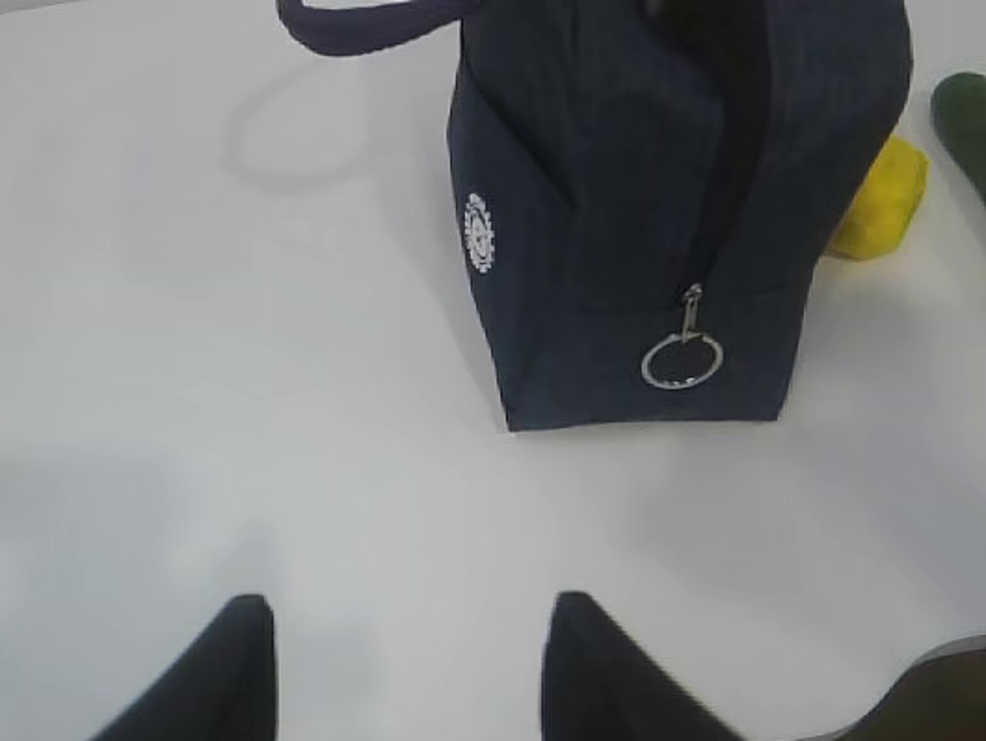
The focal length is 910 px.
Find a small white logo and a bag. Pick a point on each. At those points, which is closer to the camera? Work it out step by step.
Small white logo: pixel (479, 228), depth ≈ 40.0 cm
Bag: pixel (661, 157), depth ≈ 29.5 cm
Comparison: 29.5 < 40.0
Answer: bag
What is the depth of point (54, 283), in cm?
49.7
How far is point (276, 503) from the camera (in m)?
0.402
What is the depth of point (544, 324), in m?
0.355
